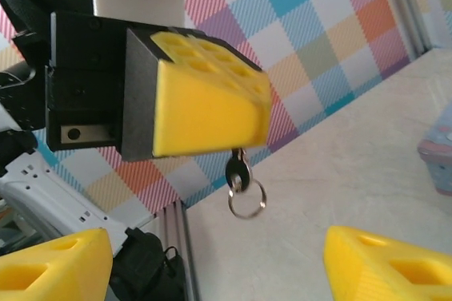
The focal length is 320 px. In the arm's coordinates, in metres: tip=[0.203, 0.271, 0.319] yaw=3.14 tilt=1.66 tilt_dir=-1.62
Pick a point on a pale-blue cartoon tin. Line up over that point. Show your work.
Pale-blue cartoon tin: at (448, 144)
Spot straight below the gripper: below the image
Offset right in the image ≈ 0.203 m
Offset up in the image ≈ 0.274 m
Image right, in the arm's axes = (cos(yaw), sin(yaw)) = (cos(3.14), sin(3.14)) = (-1.000, 0.002)
Image up, in the arm's axes = (-sin(yaw), cos(yaw)) = (-0.002, -1.000)
Move = offset right × image right + offset up × image up = 0.203 × (-1.000, 0.002) + 0.274 × (-0.002, -1.000) = (-0.204, -0.274) m
Target = tip + move = (0.203, 0.271) + (-0.204, -0.274) = (-0.001, -0.003) m
Distance to move = √((-0.204)² + (-0.274)²) = 0.342 m
Lined up before moving (within 0.02 m)? 0.342 ≥ 0.02, so no
